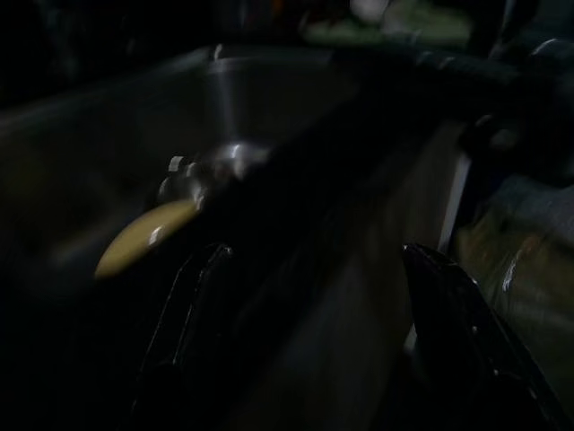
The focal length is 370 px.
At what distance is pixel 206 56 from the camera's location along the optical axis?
2.025 ft

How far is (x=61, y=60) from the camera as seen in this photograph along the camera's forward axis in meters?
0.504

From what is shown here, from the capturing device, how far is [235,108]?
2.106 feet

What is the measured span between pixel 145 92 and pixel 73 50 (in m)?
0.104

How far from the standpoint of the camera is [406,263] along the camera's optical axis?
0.110 m

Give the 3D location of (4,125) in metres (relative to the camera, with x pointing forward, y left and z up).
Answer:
(0.424, 0.332, 0.097)

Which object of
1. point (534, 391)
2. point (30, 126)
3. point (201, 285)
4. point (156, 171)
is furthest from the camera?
point (156, 171)

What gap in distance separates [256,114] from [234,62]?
91 millimetres

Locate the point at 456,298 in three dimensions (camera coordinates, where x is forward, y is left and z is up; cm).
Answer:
(7.9, -3.5, -1.9)

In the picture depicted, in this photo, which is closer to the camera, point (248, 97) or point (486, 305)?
point (486, 305)

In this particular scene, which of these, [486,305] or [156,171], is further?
[156,171]

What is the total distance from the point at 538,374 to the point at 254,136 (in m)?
0.637

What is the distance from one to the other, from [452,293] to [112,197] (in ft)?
1.721

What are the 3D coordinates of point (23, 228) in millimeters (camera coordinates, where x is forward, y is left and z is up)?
(428, 314, -23)

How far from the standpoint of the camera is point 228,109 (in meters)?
0.638

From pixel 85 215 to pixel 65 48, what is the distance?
0.751ft

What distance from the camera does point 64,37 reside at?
1.602 feet

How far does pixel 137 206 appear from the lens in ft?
1.807

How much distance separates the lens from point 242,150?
2.207 ft

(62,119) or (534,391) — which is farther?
(62,119)

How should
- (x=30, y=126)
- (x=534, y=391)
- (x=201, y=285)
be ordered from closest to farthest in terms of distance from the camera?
(x=534, y=391), (x=201, y=285), (x=30, y=126)

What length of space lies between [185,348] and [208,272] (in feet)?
0.069

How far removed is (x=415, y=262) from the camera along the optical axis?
0.337 feet
